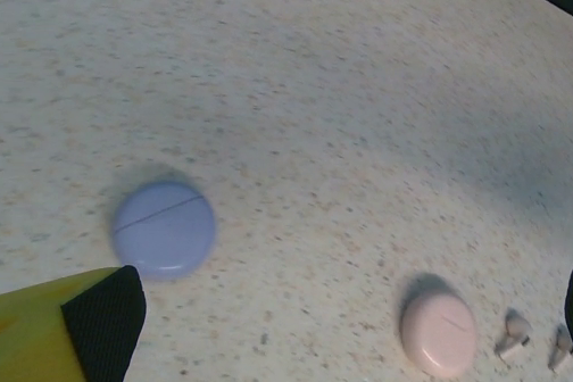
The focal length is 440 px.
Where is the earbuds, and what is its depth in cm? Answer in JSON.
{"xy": [512, 334], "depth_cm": 29.9}
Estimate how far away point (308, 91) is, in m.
0.310
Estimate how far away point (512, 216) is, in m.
0.348
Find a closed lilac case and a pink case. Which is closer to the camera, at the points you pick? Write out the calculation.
Closed lilac case: at (164, 229), depth ≈ 21.4 cm
Pink case: at (439, 332), depth ≈ 25.8 cm
Depths: 21.4 < 25.8
Answer: closed lilac case
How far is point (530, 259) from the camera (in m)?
0.338
